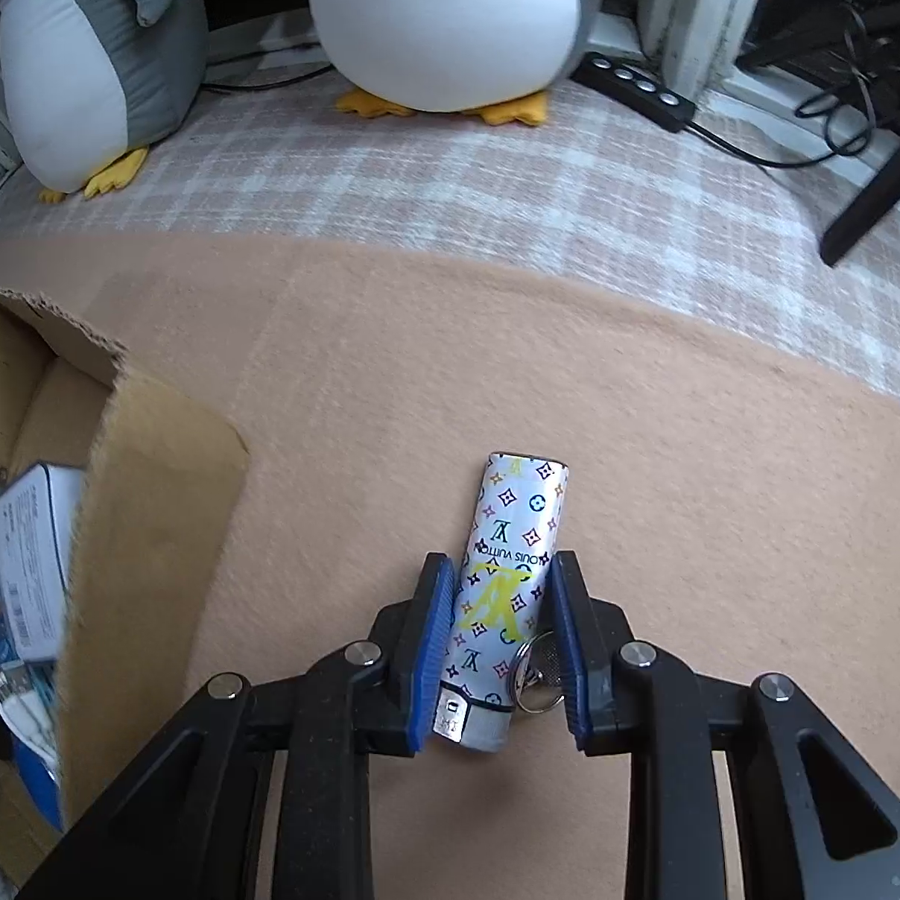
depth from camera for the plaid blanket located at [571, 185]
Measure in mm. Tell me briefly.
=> The plaid blanket located at [571, 185] appears at a camera distance of 162 millimeters.
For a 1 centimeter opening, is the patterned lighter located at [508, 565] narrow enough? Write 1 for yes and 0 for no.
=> 0
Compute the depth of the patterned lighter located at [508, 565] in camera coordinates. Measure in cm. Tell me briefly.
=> The distance from the camera to the patterned lighter located at [508, 565] is 11.3 centimeters.
